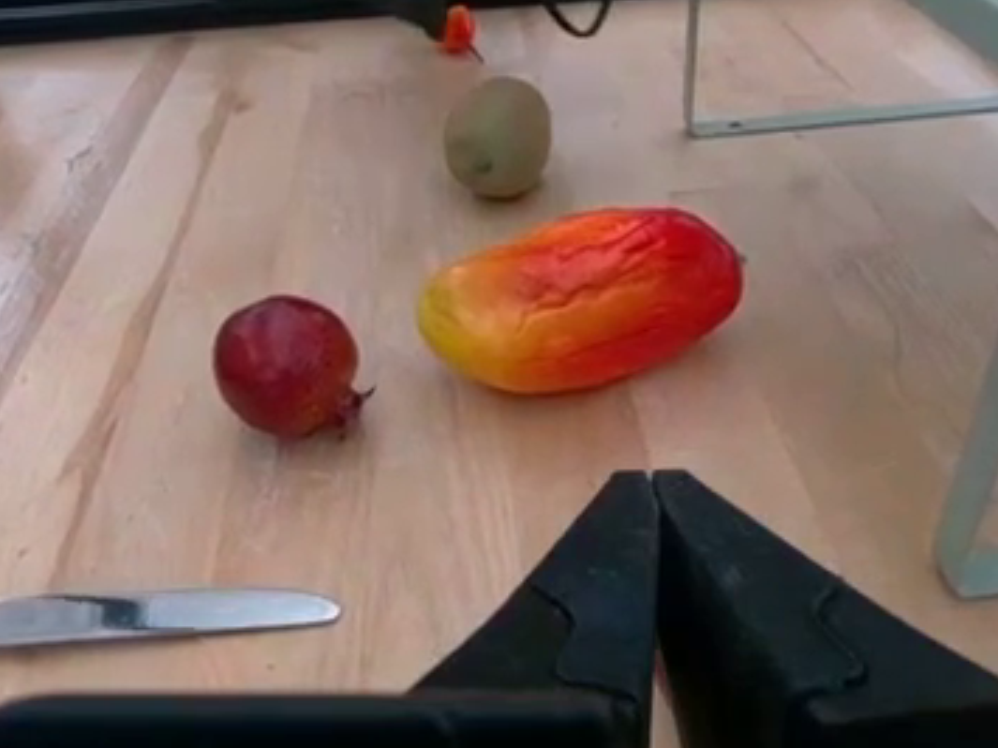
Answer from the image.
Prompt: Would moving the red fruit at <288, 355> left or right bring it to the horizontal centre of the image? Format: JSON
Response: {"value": "right"}

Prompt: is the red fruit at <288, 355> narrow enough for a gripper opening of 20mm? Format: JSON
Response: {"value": false}

